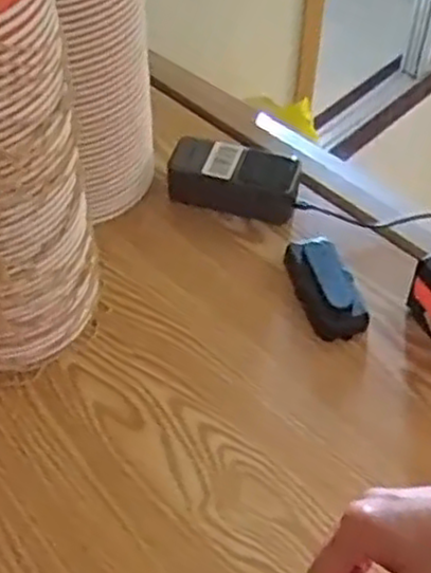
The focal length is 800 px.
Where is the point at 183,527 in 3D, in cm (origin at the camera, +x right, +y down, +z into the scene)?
(-2.5, 18.1, 62.1)

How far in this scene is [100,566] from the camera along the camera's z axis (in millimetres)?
599

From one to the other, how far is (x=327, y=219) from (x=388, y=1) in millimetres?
1988

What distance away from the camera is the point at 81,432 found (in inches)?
26.05

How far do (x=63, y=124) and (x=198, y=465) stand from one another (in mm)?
290

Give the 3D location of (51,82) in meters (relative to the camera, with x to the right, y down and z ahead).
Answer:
(-0.112, -0.139, 0.528)

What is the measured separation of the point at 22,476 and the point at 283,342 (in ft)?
0.827

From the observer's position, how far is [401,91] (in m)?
2.149

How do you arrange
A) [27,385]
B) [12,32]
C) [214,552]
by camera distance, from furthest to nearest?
[27,385]
[214,552]
[12,32]

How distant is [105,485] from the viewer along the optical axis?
0.636 m

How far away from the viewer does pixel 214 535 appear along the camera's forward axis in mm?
617

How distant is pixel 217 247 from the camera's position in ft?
2.609

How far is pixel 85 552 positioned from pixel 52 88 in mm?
340

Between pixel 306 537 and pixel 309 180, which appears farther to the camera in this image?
pixel 309 180

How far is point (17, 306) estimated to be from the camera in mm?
630

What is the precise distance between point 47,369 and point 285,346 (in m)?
0.211

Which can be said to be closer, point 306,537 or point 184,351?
point 306,537

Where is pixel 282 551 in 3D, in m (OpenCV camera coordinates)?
(0.048, 0.194, 0.610)

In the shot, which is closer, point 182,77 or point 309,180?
point 309,180

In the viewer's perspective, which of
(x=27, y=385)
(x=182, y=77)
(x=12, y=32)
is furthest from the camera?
(x=182, y=77)

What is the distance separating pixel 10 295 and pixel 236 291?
23.0cm

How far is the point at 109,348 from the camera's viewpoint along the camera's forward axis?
2.349 ft

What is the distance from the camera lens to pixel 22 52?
1.568ft
